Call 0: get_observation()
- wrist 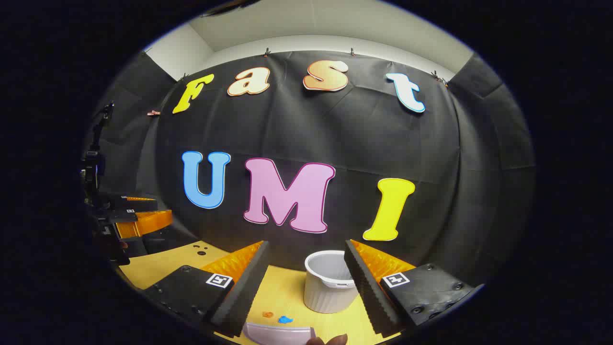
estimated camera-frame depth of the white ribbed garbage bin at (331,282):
30.9 centimeters
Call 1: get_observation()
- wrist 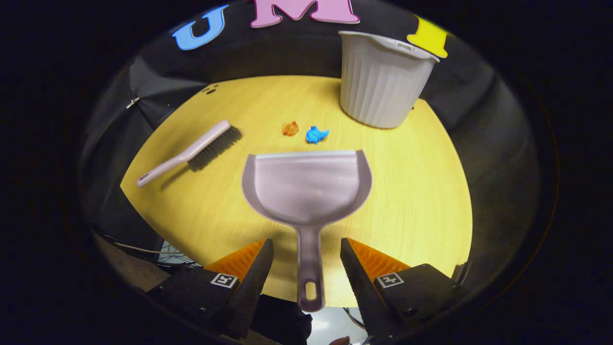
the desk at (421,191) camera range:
22.9 centimeters
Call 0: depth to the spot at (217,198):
65.2 centimeters
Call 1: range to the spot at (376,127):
31.6 centimeters
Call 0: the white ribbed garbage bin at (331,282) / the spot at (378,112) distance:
72.6 centimeters
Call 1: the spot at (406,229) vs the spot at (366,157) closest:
the spot at (406,229)
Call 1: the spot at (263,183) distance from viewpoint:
25.0 centimeters
